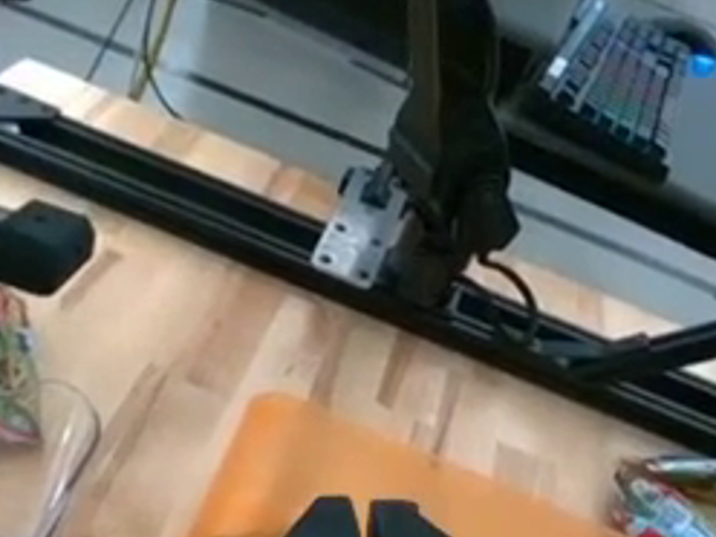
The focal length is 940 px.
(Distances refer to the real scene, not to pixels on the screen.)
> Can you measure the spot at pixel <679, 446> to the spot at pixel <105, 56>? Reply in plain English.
Going straight from the spot at pixel <679, 446> to the spot at pixel <105, 56> covers 2541 mm.
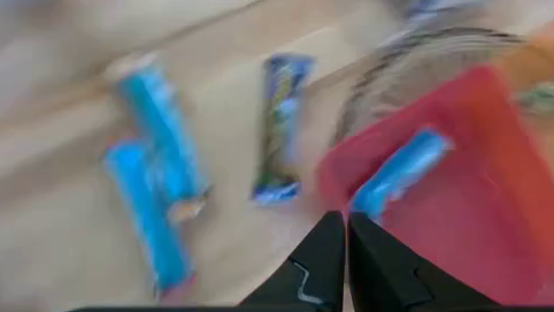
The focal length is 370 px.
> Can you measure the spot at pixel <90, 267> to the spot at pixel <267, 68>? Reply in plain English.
Going straight from the spot at pixel <90, 267> to the spot at pixel <267, 68> covers 221 mm.
